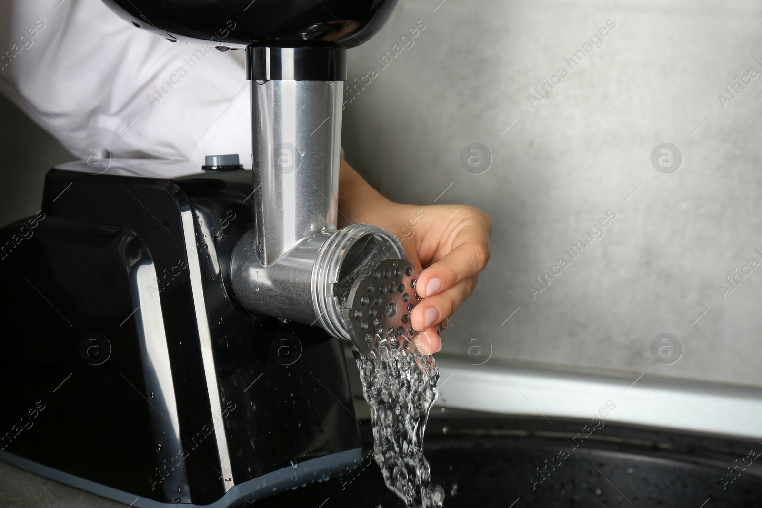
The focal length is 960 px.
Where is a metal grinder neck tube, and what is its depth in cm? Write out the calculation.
Location: (302, 195)
Opposite edges: (293, 49), (308, 323)
Size in the image = √((308 − 293)² + (323 − 49)²) = 274 px
True size ≈ 15.8 cm
Depth = focal length × true size ÷ size in the image = 960 × 15.8 ÷ 274 = 55.4 cm
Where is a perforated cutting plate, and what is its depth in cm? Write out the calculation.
Location: (383, 304)
Opposite edges: (359, 350), (406, 260)
Size in the image = √((406 − 359)² + (350 − 260)²) = 102 px
True size ≈ 5.7 cm
Depth = focal length × true size ÷ size in the image = 960 × 5.7 ÷ 102 = 53.6 cm
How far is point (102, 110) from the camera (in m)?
0.778
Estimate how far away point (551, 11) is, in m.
0.786
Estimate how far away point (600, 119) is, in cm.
79.1
